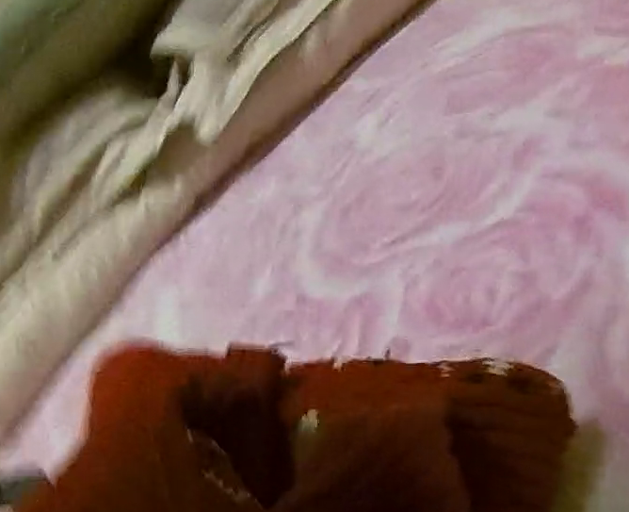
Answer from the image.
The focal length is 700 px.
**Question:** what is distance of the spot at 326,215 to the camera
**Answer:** around 0.450 metres

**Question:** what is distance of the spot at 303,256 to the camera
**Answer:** around 0.435 metres

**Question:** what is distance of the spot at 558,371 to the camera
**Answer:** around 0.232 metres

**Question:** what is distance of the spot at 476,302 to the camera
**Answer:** around 0.288 metres

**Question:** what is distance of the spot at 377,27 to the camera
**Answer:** around 0.617 metres

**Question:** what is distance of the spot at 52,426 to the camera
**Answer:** around 0.576 metres

